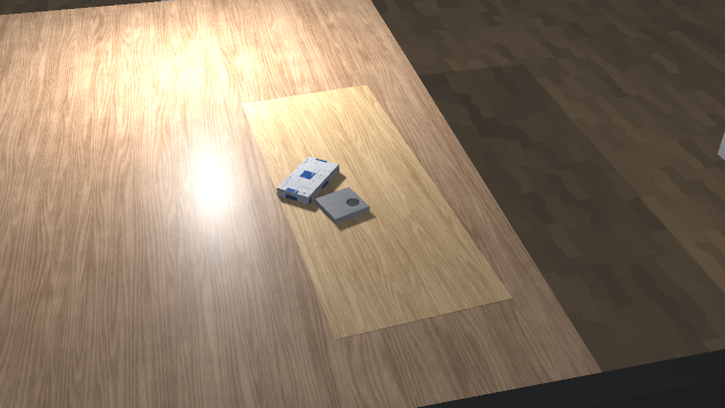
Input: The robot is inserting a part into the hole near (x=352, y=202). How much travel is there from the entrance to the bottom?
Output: 0.3 inches
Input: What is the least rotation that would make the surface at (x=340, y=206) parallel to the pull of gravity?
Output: 89 deg
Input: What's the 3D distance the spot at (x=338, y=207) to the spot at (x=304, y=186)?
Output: 2.9 inches
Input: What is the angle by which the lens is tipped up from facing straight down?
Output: 53 deg
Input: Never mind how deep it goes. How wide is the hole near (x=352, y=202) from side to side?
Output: 0.8 inches
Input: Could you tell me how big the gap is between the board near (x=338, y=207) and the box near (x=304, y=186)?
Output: 0.3 inches
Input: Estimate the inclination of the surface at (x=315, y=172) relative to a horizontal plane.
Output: 0 deg
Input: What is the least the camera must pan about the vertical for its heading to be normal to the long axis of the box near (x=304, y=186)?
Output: 64 deg
